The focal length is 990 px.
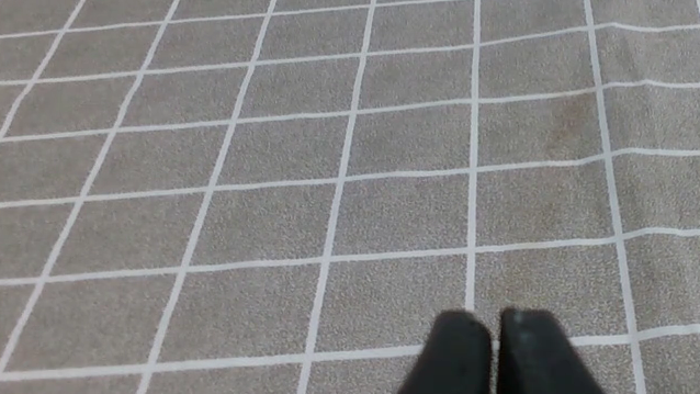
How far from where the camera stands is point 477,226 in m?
0.328

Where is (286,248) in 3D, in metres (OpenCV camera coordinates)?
(-0.021, 0.017, 0.339)

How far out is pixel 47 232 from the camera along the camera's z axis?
36.9cm

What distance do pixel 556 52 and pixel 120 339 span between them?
0.648 feet

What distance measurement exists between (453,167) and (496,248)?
4.5cm

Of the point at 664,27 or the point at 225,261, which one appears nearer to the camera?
the point at 225,261

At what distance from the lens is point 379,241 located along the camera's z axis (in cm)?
33.3

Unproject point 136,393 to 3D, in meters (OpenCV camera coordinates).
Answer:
(-0.062, 0.057, 0.306)

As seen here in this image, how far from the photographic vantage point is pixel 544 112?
0.366m

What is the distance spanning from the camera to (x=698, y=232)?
0.306 m

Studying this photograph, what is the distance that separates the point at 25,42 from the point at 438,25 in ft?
0.629

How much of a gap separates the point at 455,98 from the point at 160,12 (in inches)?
6.48

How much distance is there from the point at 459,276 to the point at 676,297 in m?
0.068

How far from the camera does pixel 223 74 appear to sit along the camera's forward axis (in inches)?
16.75

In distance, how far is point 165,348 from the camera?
31.7cm

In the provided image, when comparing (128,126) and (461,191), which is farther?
(128,126)

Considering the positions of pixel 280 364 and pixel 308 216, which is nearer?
pixel 280 364

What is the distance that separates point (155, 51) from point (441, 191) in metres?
0.169

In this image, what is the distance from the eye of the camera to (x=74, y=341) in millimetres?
327

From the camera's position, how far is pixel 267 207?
357mm

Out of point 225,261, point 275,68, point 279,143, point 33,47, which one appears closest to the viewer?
point 225,261

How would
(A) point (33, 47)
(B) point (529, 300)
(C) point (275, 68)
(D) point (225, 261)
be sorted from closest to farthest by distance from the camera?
1. (B) point (529, 300)
2. (D) point (225, 261)
3. (C) point (275, 68)
4. (A) point (33, 47)

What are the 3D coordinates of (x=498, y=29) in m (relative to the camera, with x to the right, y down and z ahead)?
(0.063, -0.071, 0.413)
